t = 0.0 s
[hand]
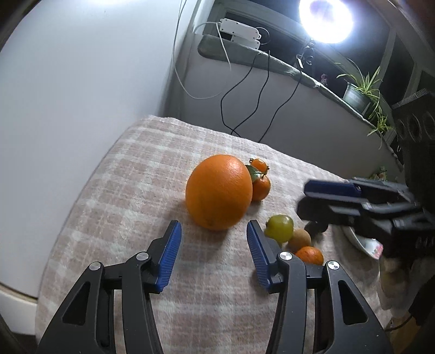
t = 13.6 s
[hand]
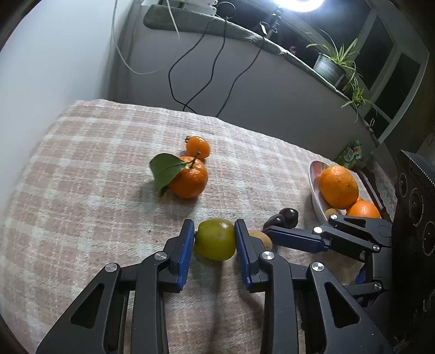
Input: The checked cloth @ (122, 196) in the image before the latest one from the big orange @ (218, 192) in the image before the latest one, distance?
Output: Somewhere around 10.5 cm.
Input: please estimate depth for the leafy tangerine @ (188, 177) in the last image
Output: 13.6 cm, roughly.
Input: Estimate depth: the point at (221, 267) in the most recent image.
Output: Somewhere near 12.3 cm.
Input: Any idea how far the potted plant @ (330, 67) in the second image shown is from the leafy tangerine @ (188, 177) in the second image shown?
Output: My estimate is 78.0 cm.
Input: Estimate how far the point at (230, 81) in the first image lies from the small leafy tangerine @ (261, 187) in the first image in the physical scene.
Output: They're about 42.1 cm apart.
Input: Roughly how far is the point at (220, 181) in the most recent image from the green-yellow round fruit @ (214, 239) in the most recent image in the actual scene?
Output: Estimated: 8.2 cm.
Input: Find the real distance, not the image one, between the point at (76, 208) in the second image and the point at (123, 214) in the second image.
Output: The distance is about 4.4 cm.
